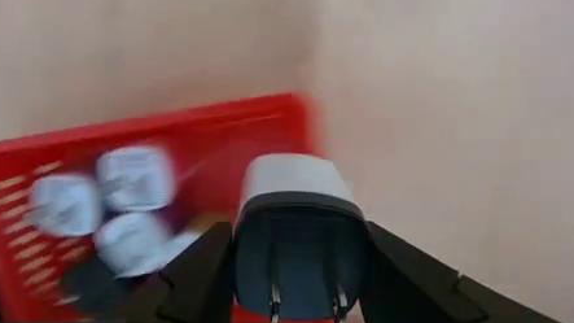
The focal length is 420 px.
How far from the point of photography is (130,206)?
7.23 inches

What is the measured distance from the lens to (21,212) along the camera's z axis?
18.0cm

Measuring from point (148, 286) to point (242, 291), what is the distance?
1.07 inches

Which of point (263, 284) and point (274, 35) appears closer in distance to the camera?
point (263, 284)

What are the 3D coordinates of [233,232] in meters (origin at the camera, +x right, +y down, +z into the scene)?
(-0.012, 0.016, 0.096)

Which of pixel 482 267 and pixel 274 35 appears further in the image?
pixel 482 267

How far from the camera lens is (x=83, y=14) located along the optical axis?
20.0 centimetres

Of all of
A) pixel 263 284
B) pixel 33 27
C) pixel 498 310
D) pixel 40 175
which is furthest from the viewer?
pixel 33 27

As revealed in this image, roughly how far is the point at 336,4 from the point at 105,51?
114 mm

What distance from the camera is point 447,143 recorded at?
205mm

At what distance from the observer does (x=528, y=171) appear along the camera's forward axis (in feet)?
0.678

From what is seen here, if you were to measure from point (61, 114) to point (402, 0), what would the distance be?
0.581 ft

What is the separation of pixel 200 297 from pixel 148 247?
0.137 m

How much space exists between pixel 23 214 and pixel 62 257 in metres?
0.028

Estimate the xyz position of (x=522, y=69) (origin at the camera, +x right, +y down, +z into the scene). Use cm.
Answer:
(10.4, -4.1, 19.6)

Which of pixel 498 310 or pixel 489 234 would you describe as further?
pixel 489 234

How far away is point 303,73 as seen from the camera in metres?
0.201

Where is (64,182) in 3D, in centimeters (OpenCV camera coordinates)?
(-9.8, 0.9, 17.7)

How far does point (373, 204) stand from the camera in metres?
0.215

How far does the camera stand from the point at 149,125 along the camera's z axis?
160 mm

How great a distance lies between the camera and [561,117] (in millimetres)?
200

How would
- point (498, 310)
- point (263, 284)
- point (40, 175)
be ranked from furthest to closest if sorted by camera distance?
point (40, 175)
point (263, 284)
point (498, 310)

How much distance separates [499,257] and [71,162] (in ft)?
0.692
